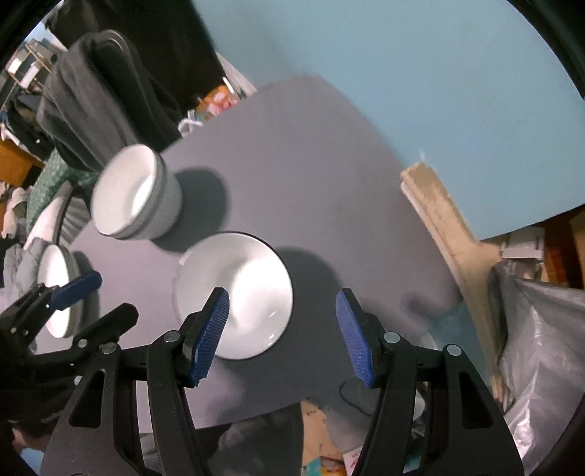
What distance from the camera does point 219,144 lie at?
28.0 cm

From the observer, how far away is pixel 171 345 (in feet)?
0.228

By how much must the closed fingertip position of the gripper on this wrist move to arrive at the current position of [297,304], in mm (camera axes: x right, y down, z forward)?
(12, 36, 101)

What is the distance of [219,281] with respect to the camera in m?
0.223

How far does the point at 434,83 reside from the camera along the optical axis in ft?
0.417

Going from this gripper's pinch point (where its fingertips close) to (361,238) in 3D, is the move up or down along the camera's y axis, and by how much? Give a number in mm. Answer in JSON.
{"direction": "up", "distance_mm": 33}

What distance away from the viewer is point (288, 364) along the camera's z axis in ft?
0.715

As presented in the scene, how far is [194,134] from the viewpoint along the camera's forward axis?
0.288 meters

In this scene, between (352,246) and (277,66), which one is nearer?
(352,246)

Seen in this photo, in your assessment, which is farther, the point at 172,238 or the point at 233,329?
the point at 172,238

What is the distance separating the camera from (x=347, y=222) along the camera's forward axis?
240mm

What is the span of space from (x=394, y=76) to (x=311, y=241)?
19.8cm

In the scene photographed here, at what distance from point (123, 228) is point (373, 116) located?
1.048 feet

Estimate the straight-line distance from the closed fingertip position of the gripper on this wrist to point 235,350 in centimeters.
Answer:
9.6

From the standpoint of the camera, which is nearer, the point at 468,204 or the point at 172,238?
the point at 468,204

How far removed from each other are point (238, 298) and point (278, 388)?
0.375 ft

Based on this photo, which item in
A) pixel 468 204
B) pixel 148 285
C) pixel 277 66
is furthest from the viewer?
pixel 277 66

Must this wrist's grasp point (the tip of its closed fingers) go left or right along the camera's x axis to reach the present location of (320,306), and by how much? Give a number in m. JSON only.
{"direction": "right", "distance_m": 0.035}

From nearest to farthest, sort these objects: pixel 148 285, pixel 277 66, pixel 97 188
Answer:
1. pixel 97 188
2. pixel 148 285
3. pixel 277 66

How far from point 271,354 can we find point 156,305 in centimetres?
16.0

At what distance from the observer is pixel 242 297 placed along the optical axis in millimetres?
223

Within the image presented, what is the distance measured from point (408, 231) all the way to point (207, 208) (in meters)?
0.238

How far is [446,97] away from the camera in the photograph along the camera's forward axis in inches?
4.95

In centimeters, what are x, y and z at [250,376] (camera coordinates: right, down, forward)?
(-4.0, 16.1, 22.0)

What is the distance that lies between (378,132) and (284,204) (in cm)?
15.9

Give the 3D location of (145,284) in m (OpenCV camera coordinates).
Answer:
(-0.189, 0.066, 0.258)

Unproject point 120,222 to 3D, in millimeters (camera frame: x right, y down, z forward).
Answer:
(-217, -16, 240)
